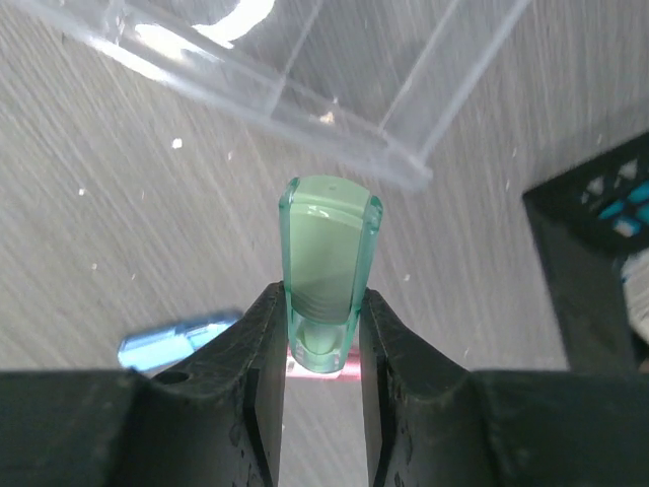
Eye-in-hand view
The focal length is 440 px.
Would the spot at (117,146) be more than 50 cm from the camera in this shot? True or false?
false
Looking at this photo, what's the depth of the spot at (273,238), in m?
0.282
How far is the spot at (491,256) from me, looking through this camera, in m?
0.311
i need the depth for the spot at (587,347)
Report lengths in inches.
12.2
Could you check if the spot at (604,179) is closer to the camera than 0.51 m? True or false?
true
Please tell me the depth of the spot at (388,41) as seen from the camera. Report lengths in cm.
23.4
